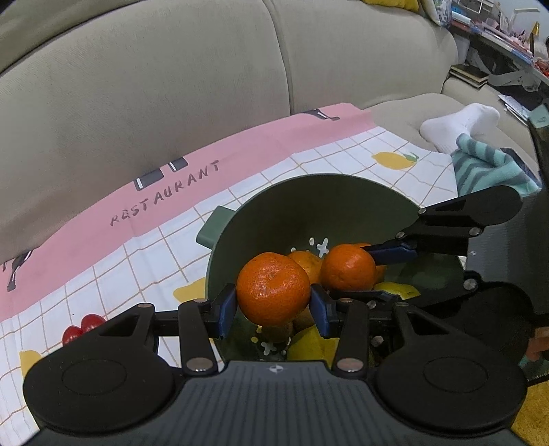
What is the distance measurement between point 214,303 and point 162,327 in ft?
0.095

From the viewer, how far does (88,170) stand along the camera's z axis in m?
0.294

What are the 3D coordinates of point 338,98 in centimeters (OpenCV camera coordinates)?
(13.6, -28.5, 49.4)

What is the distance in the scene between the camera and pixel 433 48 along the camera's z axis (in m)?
0.598

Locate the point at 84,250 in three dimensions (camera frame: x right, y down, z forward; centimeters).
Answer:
(-24.1, 2.7, 25.6)

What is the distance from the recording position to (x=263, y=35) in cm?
35.5

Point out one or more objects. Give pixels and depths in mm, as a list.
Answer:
- mandarin (273, 288): 131 mm

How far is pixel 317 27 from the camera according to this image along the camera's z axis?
1.289 ft

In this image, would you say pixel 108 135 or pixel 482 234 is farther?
pixel 108 135

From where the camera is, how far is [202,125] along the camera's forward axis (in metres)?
0.371

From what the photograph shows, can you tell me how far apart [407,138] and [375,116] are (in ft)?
0.314

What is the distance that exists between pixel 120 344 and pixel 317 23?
22.55 inches

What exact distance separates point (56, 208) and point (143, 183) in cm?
15.4

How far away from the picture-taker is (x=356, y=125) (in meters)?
0.424

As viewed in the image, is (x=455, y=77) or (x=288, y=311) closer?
(x=288, y=311)

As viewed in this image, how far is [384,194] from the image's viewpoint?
8.47 inches

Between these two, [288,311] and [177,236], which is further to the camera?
[177,236]

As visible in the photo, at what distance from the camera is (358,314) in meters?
0.091
